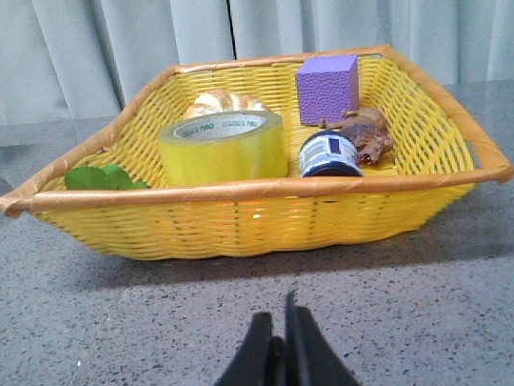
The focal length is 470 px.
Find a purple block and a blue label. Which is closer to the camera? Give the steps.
Purple block: at (327, 88), depth ≈ 50.7 cm
Blue label: at (329, 156), depth ≈ 31.6 cm
Comparison: 31.6 < 50.7
Closer: blue label
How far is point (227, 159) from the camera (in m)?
0.369
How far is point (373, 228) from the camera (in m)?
0.291
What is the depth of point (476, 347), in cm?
22.0
